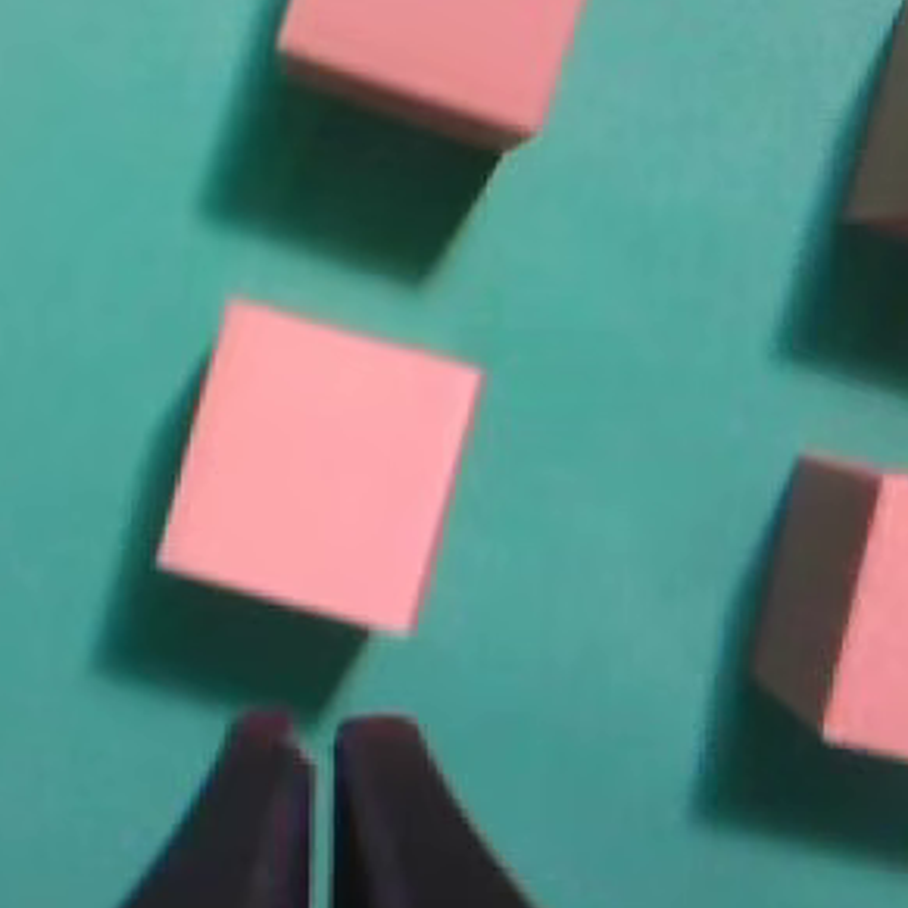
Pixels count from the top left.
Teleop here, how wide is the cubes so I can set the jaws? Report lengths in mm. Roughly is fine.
about 29 mm

